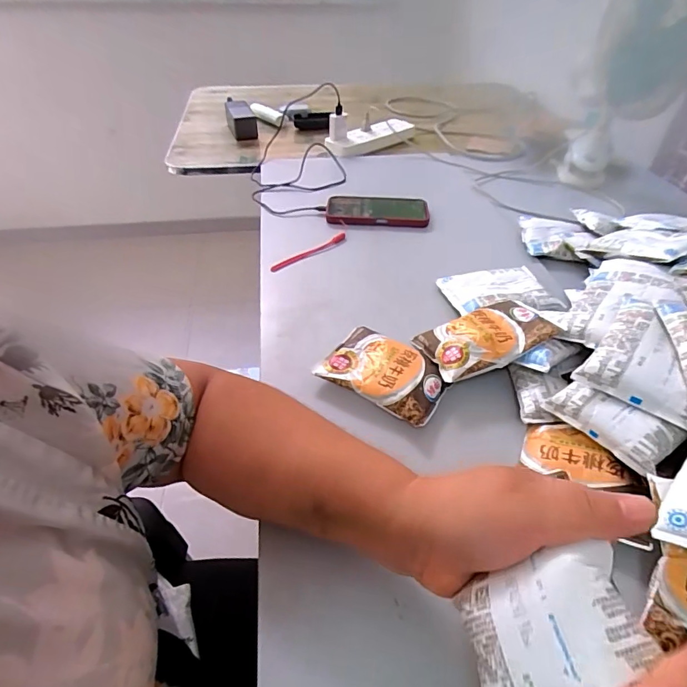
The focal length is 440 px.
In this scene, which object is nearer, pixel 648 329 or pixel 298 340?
pixel 648 329

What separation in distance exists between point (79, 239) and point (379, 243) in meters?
1.85

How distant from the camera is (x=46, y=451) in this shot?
0.768 feet

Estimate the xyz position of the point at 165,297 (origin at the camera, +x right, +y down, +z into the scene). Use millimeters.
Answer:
(-799, -209, 1970)

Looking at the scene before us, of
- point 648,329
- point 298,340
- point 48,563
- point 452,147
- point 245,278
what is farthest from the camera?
point 245,278

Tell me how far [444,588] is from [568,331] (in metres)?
0.29

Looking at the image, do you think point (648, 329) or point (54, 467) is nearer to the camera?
point (54, 467)

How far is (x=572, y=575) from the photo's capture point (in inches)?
8.13

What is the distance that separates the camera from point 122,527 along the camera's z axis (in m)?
0.27

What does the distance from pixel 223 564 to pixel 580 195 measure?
883 millimetres

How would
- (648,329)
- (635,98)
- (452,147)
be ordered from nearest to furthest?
(648,329)
(635,98)
(452,147)

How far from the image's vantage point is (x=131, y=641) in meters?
0.25

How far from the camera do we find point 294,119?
3.671ft

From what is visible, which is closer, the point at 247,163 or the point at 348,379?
the point at 348,379

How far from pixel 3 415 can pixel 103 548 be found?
0.10 meters

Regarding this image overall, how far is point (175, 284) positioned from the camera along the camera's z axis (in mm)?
1969

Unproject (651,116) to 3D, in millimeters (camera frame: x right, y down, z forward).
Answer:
(602, -444, 857)

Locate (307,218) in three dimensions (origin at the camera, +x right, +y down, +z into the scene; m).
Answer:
(-0.061, -0.208, 0.728)

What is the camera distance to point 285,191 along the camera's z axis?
82.0 centimetres

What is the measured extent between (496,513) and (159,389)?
0.765ft

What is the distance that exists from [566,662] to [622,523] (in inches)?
2.64

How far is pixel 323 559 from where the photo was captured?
0.33 metres

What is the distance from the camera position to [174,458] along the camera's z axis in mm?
323
